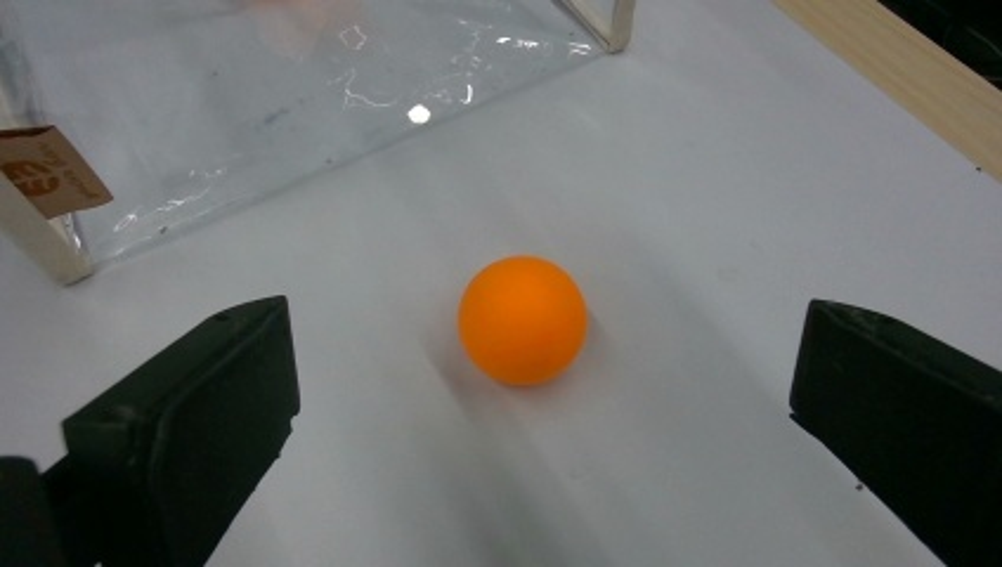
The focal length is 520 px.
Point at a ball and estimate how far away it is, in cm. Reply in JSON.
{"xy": [521, 320], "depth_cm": 14.4}
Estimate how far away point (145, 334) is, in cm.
16.8
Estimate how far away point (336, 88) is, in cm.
22.2
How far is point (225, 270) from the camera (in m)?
0.18
